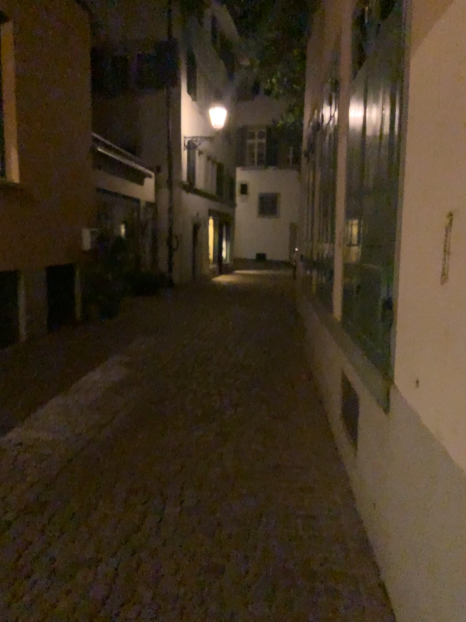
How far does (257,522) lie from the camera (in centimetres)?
275

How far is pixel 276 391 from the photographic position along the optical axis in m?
4.99

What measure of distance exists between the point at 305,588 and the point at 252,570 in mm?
255

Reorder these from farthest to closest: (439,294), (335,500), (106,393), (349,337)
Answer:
1. (106,393)
2. (349,337)
3. (335,500)
4. (439,294)

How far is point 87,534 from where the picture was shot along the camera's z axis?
2693 millimetres

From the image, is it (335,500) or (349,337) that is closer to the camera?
(335,500)

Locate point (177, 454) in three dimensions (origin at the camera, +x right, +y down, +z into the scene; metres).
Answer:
(-0.38, 1.03, 3.62)

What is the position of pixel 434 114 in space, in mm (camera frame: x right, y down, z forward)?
(645, -605, 1671)

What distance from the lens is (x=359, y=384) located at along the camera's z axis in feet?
9.69

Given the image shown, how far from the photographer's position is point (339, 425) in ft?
11.4

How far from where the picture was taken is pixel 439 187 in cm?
162

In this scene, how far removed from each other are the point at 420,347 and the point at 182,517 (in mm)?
1694

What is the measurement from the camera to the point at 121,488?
316 centimetres

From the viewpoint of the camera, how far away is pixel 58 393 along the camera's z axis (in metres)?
4.86

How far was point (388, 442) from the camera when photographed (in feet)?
7.26

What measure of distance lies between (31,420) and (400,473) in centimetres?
317

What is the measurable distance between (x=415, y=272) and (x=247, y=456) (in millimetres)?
2116

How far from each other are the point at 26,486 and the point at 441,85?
10.00 ft

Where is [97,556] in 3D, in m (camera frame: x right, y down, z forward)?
(-0.65, 1.21, 2.51)

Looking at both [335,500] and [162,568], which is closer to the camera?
[162,568]

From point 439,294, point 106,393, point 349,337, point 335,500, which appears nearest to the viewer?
point 439,294

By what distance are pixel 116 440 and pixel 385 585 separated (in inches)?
89.9
